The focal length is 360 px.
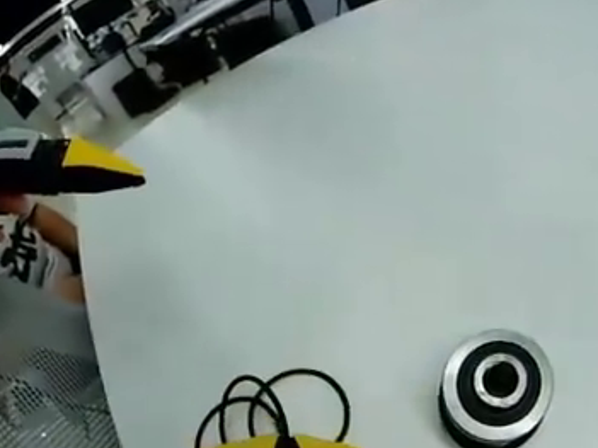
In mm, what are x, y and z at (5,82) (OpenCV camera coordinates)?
(-3236, -1698, 2822)

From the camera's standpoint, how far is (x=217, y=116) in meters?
0.398

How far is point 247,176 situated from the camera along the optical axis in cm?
27.6

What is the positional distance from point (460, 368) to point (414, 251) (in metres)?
0.075

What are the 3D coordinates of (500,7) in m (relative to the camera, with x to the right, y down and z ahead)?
(0.316, -0.349, 0.429)

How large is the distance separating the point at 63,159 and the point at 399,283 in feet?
0.607

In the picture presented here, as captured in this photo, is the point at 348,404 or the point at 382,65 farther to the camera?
the point at 382,65

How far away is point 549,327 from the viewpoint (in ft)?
0.399

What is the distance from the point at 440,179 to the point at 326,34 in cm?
41.1

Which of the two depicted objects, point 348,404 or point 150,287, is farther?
point 150,287

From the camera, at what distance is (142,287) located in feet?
0.747

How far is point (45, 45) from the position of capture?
353.4 cm

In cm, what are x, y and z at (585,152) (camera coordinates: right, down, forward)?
(18.8, -5.2, 17.9)

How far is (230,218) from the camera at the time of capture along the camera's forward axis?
0.805 ft

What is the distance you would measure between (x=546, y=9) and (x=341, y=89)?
1.355 feet

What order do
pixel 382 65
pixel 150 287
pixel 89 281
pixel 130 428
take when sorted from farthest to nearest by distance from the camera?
pixel 382 65
pixel 89 281
pixel 150 287
pixel 130 428

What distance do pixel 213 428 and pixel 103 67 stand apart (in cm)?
361.2

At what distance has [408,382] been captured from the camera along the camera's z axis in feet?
0.426

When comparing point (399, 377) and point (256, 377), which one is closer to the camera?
point (399, 377)

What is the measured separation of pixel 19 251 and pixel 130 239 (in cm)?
53.2

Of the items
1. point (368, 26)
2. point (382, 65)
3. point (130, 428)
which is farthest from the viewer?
point (368, 26)

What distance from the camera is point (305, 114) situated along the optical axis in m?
0.321

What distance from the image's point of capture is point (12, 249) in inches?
22.25
